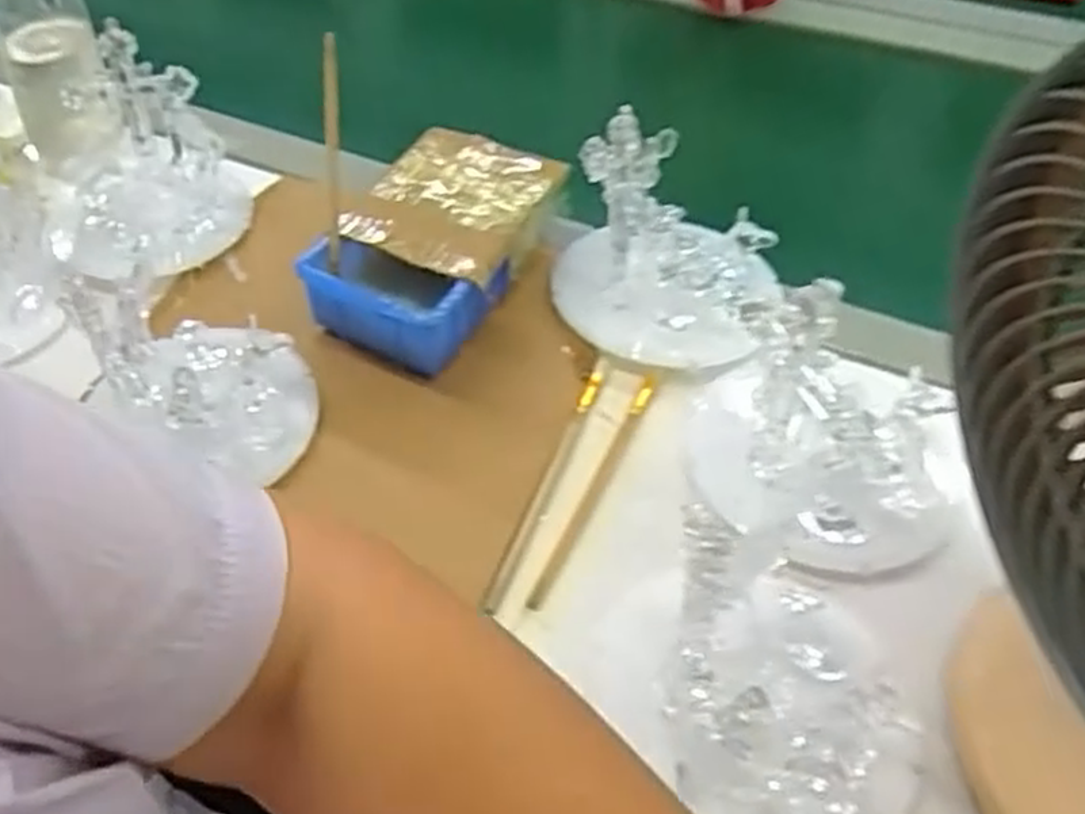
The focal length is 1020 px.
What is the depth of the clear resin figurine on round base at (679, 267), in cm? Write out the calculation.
Edges: (587, 138), (781, 335)
True size ≈ 15.5 cm
Apparent size = sqrt((781 - 587)^2 + (335 - 138)^2) = 276 px
Distance from the camera = focal length * true size / apparent size = 1020 * 15.5 / 276 = 57.3 cm
